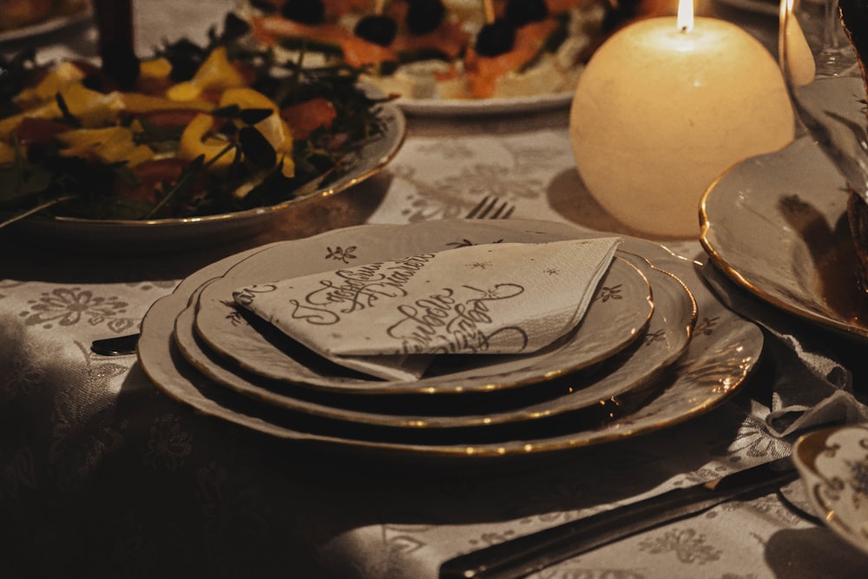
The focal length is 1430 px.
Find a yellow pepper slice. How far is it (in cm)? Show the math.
Location: (105, 145)
Edges: (57, 138), (153, 152)
Span in the image = √((153 − 57)² + (152 − 138)²) = 97 px
Real span ≈ 5.3 cm
Depth = focal length × real span / span in the image = 1430 × 5.3 / 97 = 78.1 cm
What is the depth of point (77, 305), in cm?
70.5
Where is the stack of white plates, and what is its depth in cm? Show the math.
Location: (459, 398)
Edges: (138, 350), (759, 354)
Span in the image = √((759 − 138)² + (354 − 350)²) = 621 px
Real span ≈ 23.9 cm
Depth = focal length × real span / span in the image = 1430 × 23.9 / 621 = 55.0 cm
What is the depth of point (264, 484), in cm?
55.7
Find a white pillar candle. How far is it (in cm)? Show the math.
Location: (674, 117)
Edges: (592, 195), (757, 41)
Span in the image = √((757 − 592)² + (195 − 41)²) = 226 px
Real span ≈ 11.9 cm
Depth = focal length × real span / span in the image = 1430 × 11.9 / 226 = 75.3 cm
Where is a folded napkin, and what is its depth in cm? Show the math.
Location: (438, 303)
Edges: (238, 303), (597, 282)
Span in the image = √((597 − 238)² + (303 − 282)²) = 360 px
Real span ≈ 14.1 cm
Depth = focal length × real span / span in the image = 1430 × 14.1 / 360 = 56.0 cm
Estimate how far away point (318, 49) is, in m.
1.035
